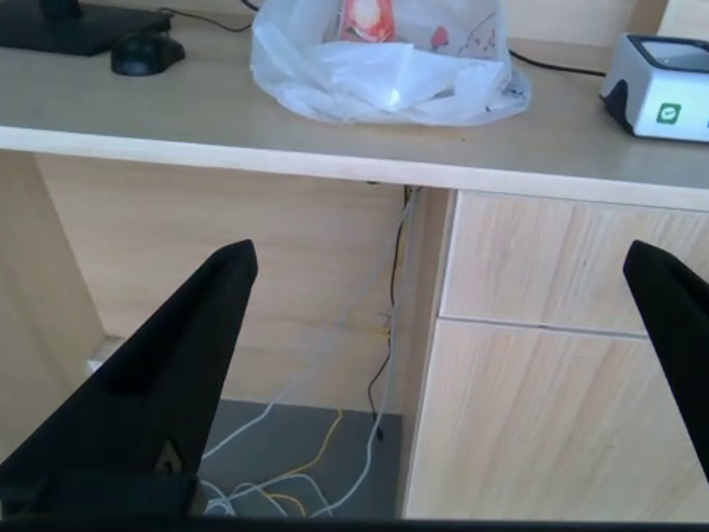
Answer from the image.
End to end, the mouse at pixel <148, 52> spans about 7.4 cm.
